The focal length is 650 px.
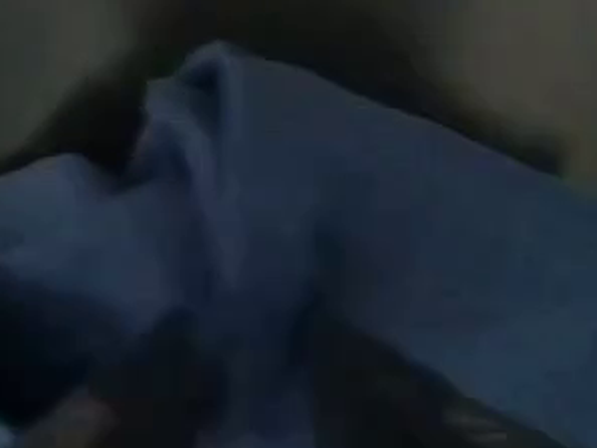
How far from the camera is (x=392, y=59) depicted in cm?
14.5

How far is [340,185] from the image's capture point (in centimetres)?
11.5

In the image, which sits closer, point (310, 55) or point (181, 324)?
point (181, 324)

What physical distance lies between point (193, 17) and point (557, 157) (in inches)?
3.60

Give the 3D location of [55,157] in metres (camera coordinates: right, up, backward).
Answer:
(-0.052, 0.014, -0.134)

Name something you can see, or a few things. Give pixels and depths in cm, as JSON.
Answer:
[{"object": "blue cloth", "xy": [386, 272], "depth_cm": 11.9}]

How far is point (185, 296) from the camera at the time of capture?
113 mm

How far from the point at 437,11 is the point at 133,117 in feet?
0.222

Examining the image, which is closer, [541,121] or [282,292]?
[282,292]

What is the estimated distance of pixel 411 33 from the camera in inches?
5.60

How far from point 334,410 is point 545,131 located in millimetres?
98

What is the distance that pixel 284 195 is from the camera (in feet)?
0.362

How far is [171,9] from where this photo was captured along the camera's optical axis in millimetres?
131

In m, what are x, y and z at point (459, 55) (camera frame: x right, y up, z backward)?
(0.034, 0.036, -0.146)

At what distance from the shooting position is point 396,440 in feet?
0.237

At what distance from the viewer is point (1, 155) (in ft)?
0.459

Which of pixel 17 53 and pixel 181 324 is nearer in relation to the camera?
pixel 181 324

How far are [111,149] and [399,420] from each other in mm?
96
